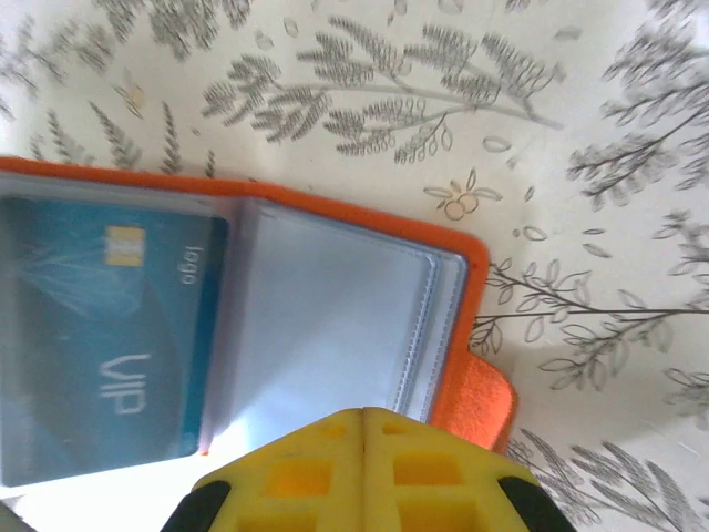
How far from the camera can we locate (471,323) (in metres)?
0.114

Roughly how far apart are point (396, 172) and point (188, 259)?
0.220ft

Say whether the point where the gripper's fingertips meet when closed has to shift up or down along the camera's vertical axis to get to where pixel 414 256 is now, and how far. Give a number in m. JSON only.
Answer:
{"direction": "up", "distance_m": 0.038}

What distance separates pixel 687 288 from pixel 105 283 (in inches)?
5.63

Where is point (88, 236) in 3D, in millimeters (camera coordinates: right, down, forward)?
(-71, -8, 113)

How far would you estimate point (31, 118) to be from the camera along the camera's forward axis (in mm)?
195

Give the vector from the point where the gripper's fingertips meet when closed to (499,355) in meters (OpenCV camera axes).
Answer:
(0.036, -0.012, 0.019)

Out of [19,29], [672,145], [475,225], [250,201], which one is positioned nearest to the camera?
[672,145]

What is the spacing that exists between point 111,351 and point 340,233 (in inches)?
2.95

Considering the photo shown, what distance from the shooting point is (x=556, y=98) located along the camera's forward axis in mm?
98

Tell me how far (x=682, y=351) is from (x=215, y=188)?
132 millimetres

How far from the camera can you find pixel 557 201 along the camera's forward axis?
10.1 cm

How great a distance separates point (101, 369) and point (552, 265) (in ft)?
0.416

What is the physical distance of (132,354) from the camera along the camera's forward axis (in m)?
0.128

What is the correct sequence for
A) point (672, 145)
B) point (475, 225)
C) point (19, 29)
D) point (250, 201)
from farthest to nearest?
1. point (19, 29)
2. point (250, 201)
3. point (475, 225)
4. point (672, 145)

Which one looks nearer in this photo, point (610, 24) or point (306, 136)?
point (610, 24)

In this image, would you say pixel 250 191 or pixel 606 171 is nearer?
pixel 606 171

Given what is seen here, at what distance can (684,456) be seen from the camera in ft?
0.316

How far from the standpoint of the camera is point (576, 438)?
0.106 meters

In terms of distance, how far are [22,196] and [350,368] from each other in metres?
0.096

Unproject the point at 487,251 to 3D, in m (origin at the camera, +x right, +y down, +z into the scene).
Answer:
(0.033, -0.004, 0.110)

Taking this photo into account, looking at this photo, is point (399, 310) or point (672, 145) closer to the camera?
point (672, 145)

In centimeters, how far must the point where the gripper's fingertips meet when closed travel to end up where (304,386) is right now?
4.9

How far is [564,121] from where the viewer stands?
0.098 meters

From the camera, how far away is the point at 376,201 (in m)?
0.122

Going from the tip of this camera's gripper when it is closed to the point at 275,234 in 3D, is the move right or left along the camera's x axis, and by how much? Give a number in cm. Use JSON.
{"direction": "left", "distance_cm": 2.7}

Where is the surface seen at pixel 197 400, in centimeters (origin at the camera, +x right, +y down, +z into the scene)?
(-5.5, 4.6, 14.8)
